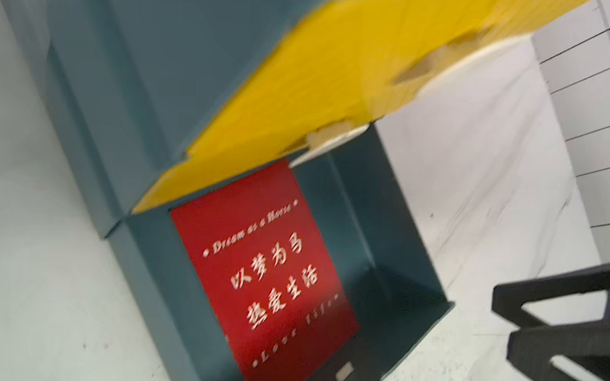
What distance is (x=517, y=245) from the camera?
19.10 inches

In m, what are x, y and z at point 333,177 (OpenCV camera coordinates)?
(0.026, -0.011, 0.336)

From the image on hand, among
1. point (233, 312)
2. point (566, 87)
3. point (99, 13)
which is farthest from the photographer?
point (566, 87)

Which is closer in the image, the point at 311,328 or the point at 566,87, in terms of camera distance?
the point at 311,328

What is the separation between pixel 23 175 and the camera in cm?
21.1

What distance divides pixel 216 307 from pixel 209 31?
0.203m

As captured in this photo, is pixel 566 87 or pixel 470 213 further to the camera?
pixel 566 87

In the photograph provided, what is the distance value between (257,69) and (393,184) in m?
0.237

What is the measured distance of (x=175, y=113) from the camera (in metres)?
0.102

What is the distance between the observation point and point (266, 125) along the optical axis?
123 mm

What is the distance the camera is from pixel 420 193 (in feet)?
1.314

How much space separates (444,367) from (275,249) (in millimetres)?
206

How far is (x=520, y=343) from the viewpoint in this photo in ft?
0.560

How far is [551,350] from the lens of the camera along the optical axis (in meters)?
0.165

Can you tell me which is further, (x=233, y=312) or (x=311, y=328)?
(x=311, y=328)

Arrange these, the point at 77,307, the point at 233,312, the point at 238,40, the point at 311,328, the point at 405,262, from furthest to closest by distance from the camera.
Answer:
the point at 405,262, the point at 311,328, the point at 233,312, the point at 77,307, the point at 238,40

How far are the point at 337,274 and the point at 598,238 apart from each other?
545mm

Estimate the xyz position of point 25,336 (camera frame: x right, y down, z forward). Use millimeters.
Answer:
(-141, 69, 198)

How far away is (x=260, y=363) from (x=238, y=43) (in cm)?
23.3

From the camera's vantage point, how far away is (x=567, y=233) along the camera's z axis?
1.869ft

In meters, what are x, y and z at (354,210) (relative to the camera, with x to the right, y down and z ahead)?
(0.044, 0.016, 0.336)

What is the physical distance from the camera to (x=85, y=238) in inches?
8.73
